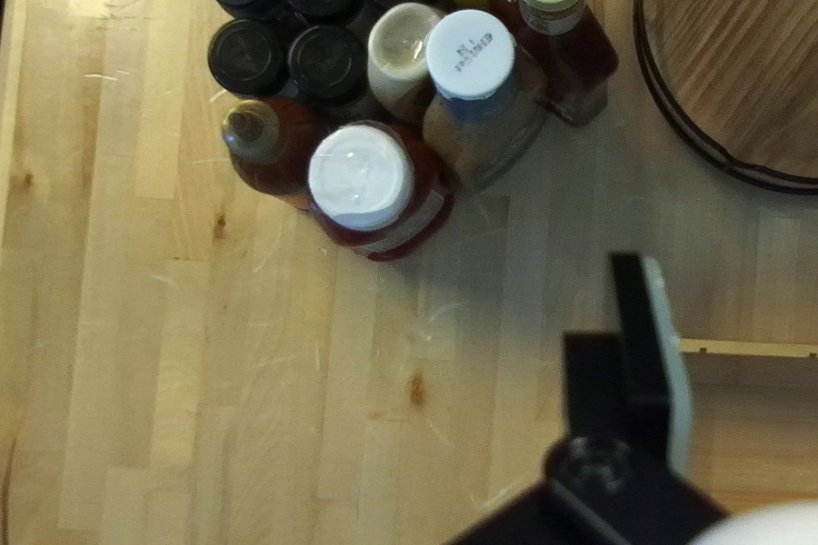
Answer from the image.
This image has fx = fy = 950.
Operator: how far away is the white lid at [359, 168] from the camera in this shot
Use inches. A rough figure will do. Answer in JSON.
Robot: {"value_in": 19}
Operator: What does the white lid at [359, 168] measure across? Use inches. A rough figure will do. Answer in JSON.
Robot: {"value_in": 2}
